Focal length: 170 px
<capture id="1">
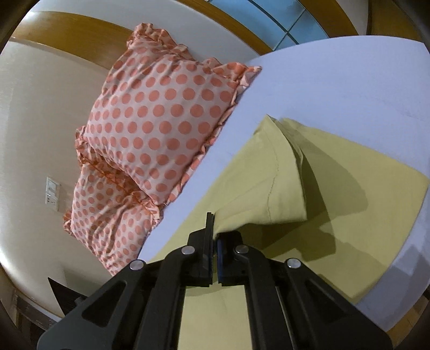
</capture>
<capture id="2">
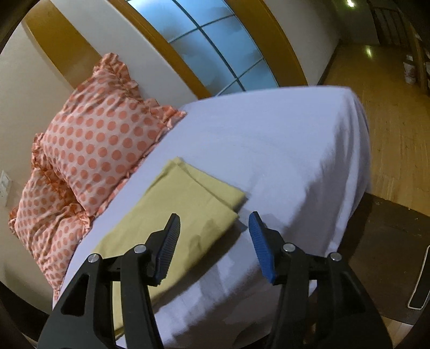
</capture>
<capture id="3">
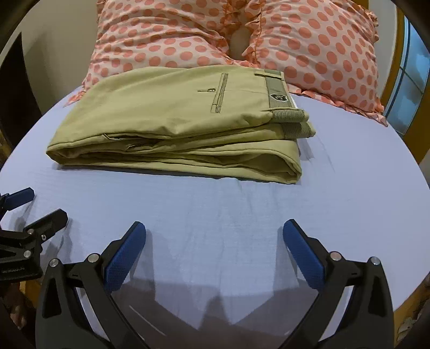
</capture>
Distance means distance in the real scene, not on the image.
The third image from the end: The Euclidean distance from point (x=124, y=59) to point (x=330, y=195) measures 51.3 cm.
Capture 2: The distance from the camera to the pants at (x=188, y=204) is 18.2 cm.
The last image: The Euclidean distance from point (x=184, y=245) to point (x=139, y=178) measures 7.9 cm.
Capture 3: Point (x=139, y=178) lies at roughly 14.7 cm from the camera.
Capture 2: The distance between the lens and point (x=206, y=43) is 89.0 cm.
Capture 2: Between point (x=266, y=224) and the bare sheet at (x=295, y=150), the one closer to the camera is point (x=266, y=224).
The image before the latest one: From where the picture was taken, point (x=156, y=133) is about 43.6 cm away.
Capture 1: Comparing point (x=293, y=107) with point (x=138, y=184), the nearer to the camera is point (x=293, y=107).
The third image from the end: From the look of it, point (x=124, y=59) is 31.7 cm from the camera.
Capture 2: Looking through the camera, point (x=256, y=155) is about 17.8 cm away.
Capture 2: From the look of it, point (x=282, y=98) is 22.2 cm from the camera.
